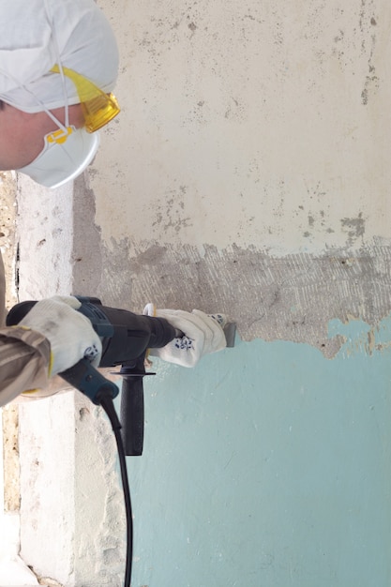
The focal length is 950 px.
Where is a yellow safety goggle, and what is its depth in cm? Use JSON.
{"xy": [92, 100], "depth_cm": 139.0}
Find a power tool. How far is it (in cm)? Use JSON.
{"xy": [115, 352], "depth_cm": 141.8}
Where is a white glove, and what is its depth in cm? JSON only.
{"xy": [65, 332], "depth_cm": 125.8}
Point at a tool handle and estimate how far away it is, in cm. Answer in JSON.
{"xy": [132, 414], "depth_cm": 156.6}
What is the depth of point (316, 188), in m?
1.659
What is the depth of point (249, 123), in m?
1.685
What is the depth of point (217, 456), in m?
1.676
